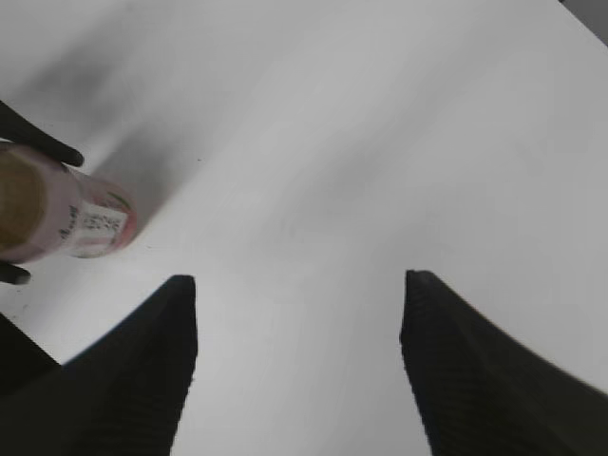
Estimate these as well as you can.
(1) How far apart are the fingertips and the bottle near (55, 209)? Reply in plain English.
Solution: Distance from the fingertips to the bottle near (55, 209): 17.4 cm.
